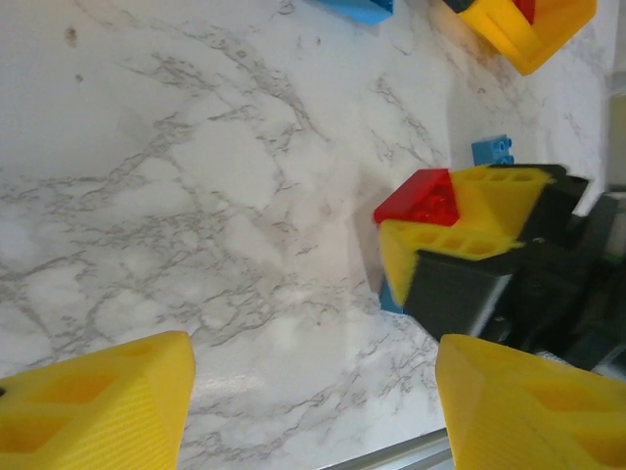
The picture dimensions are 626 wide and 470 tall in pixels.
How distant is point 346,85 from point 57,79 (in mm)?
162

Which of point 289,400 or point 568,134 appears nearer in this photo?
point 289,400

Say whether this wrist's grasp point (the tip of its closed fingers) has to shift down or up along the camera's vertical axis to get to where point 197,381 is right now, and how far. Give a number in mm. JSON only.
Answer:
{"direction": "down", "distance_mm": 44}

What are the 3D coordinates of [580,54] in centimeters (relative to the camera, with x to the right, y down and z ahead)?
(37.6, -25.0, 53.0)

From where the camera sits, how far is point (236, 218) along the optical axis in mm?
202

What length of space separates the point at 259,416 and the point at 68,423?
0.571 ft

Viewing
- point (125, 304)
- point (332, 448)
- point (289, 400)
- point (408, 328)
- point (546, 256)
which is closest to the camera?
point (546, 256)

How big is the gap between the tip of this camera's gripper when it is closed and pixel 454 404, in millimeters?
34

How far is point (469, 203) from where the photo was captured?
210 mm

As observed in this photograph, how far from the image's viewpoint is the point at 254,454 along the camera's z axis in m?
0.21

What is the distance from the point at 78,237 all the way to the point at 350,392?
192mm

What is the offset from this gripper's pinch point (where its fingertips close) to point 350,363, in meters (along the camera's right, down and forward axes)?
(0.025, 0.058, 0.163)

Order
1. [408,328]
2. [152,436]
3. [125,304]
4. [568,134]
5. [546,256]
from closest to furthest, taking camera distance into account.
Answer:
[152,436] < [546,256] < [125,304] < [408,328] < [568,134]

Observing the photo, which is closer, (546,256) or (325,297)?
(546,256)

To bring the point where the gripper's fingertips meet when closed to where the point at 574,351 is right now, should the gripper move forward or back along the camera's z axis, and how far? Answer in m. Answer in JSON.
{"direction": "forward", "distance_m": 0.037}

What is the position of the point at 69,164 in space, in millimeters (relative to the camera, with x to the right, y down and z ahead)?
(-98, -28, 154)

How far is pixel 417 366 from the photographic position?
0.31m

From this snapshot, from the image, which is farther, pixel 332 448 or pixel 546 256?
pixel 332 448

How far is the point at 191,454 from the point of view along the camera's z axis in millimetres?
189

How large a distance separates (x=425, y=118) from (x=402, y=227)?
159mm

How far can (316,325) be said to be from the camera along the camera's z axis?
23.9cm

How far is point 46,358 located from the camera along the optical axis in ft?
0.49

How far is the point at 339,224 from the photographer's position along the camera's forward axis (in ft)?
0.82

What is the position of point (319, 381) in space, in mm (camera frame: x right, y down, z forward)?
(5, 93, 241)

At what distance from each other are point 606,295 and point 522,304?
0.03m

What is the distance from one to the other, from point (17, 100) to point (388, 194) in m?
0.22

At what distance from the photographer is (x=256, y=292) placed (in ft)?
0.69
